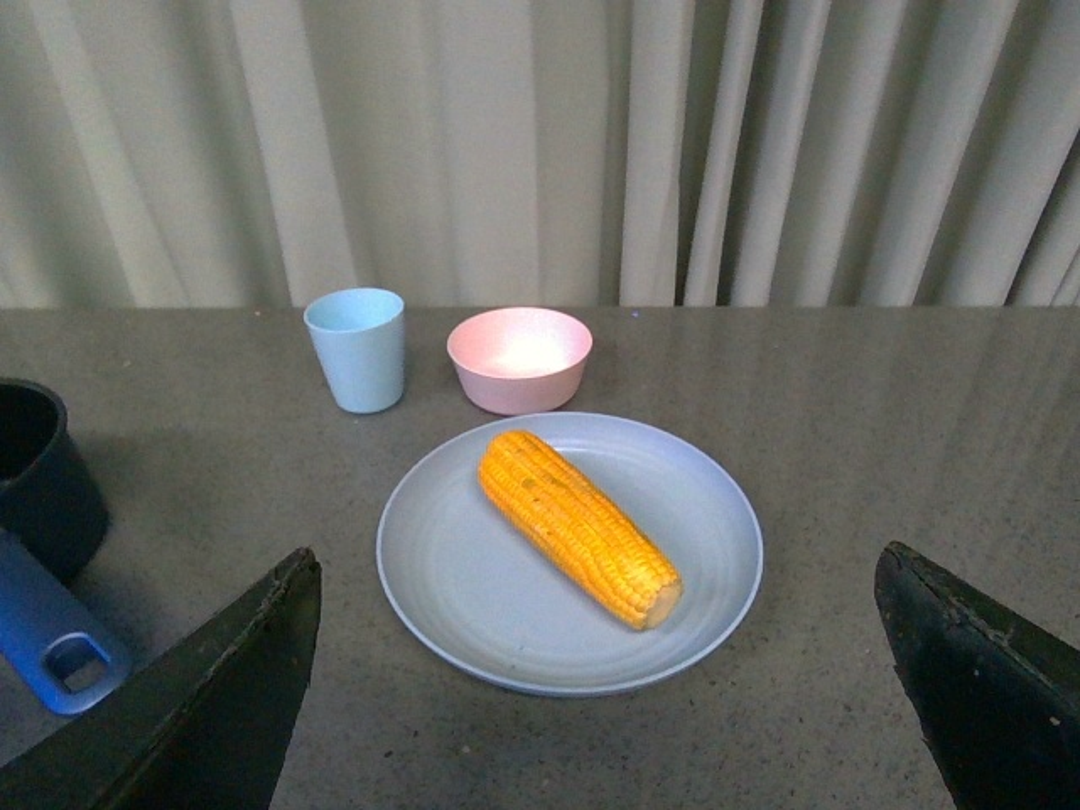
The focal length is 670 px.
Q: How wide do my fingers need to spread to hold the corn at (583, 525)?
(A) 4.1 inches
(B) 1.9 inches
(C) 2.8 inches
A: B
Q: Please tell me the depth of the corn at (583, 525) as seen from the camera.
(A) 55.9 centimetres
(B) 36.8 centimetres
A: B
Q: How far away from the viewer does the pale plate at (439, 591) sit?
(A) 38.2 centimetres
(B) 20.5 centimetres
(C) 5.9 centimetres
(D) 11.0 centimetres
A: A
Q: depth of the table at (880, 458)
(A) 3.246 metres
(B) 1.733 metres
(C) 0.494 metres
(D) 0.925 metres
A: C
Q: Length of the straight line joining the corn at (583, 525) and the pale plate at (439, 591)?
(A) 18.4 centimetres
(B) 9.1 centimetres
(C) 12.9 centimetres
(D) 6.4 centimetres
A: B
